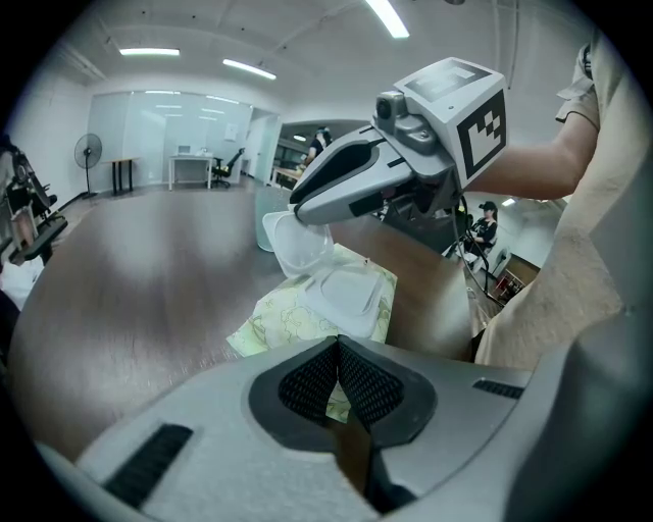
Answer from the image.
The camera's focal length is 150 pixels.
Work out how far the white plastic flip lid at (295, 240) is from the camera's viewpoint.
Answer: Around 5.5 inches.
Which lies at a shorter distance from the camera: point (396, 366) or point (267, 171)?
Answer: point (396, 366)
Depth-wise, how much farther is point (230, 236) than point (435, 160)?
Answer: Just about 6.9 inches.
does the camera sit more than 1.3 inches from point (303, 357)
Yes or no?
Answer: Yes
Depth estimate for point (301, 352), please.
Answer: The camera is 3.2 inches from point (301, 352).
